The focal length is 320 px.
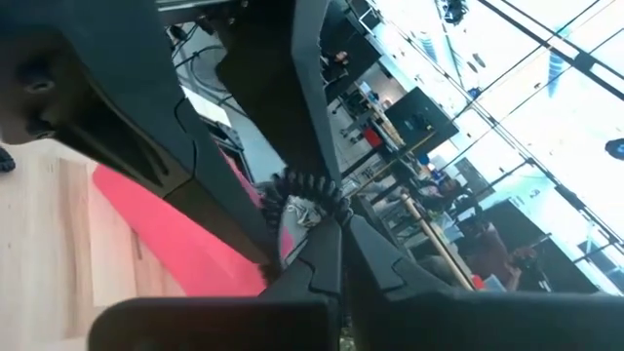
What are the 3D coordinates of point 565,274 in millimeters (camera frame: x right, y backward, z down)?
(2393, -2926, 905)

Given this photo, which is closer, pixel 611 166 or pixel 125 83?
pixel 125 83

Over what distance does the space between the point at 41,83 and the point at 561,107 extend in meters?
4.378

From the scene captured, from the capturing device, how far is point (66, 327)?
0.264 meters

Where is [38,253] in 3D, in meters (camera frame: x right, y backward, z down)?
(-0.243, -0.282, 0.069)

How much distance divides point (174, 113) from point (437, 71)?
4.762 meters

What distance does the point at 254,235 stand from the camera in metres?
0.094

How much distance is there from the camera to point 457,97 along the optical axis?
403.2cm

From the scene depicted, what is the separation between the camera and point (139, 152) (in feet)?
0.287

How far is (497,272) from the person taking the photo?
9.196ft

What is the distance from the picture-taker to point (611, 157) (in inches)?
123.45

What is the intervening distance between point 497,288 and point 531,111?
2.121 metres

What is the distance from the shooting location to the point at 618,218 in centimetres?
305.7

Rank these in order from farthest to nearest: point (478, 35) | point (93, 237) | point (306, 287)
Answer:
point (478, 35)
point (93, 237)
point (306, 287)

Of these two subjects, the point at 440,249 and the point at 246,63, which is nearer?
the point at 246,63

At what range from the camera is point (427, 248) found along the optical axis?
3.177 m

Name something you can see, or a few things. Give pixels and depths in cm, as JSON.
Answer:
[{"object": "coil", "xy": [307, 195], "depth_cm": 11.1}]

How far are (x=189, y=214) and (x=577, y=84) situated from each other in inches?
171.99
